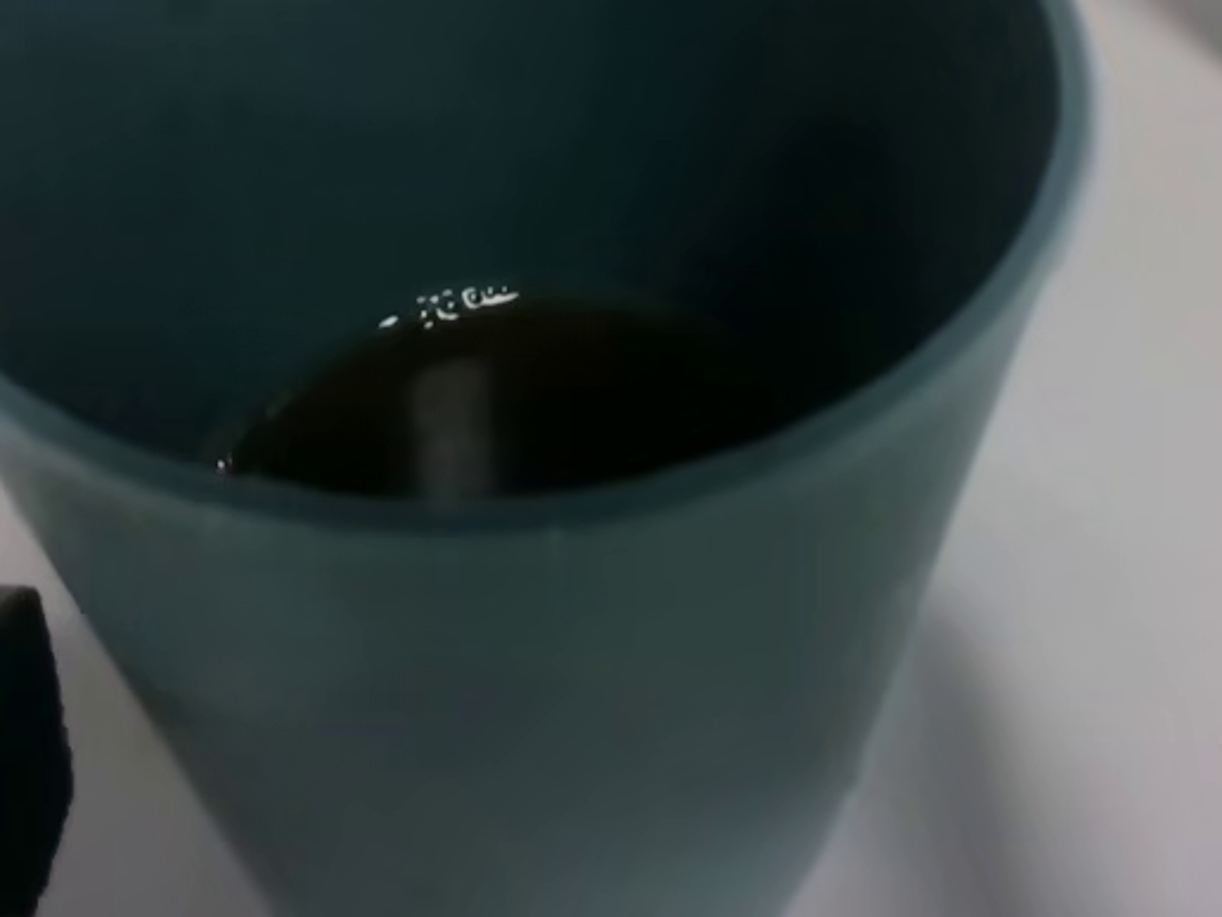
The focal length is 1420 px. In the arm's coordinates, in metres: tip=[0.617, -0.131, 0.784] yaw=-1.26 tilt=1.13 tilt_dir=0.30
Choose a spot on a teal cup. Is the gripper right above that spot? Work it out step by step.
Teal cup: pixel (266, 65)
Spot straight below the gripper: (648, 853)
Gap right in the picture ≈ -0.037 m
Gap up in the picture ≈ 0.050 m
Picture right, in the arm's axes = (cos(yaw), sin(yaw)) = (cos(-1.26), sin(-1.26)) = (0.306, -0.952)
Picture up, in the arm's axes = (-sin(yaw), cos(yaw)) = (0.952, 0.306)
Move = gap right * picture right + gap up * picture up = -0.037 * (0.306, -0.952) + 0.050 * (0.952, 0.306) = (0.036, 0.051) m
New position = tip + move = (0.617, -0.131) + (0.036, 0.051) = (0.653, -0.080) m
Length of the move = sqrt(0.036^2 + 0.051^2) = 0.062 m
Lined up (within 0.02 m)? 0.062 >= 0.02, so no
